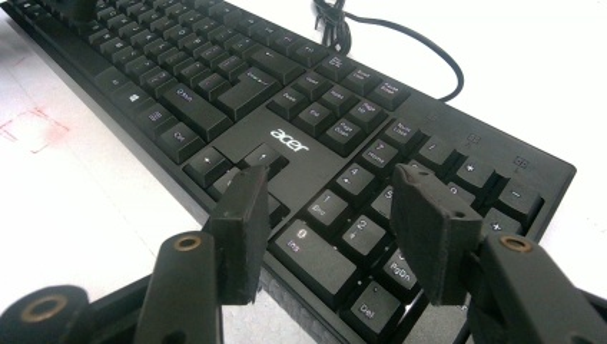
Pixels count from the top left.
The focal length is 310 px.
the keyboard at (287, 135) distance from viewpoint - 161mm
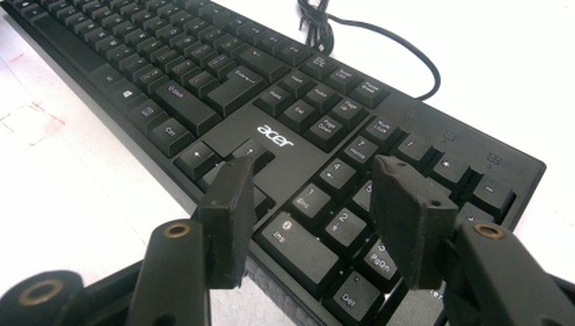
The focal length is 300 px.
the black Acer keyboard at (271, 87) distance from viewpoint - 180mm
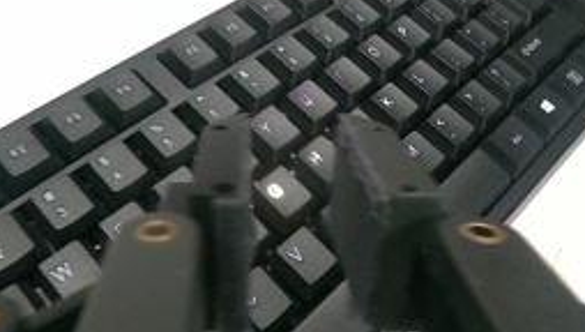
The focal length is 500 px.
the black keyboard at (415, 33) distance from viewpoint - 201mm
